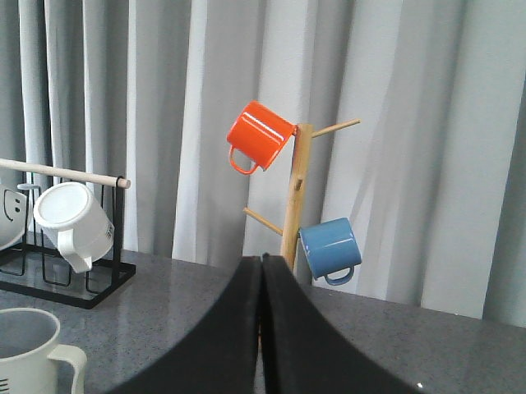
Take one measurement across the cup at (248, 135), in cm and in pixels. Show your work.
Physical size ≈ 6.7 cm
Edge pixels: (233, 125), (276, 155)
Size in pixels = √((276 − 233)² + (155 − 125)²) = 52 px
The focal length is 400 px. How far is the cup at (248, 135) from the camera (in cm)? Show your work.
Depth = focal length × physical size / size in pixels = 400 × 6.7 / 52 = 51.5 cm
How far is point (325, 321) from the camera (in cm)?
8.0
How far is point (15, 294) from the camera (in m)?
0.591
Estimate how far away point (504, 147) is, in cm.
59.6
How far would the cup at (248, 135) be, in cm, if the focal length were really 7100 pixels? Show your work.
Depth = focal length × physical size / size in pixels = 7100 × 6.7 / 52 = 914.8 cm
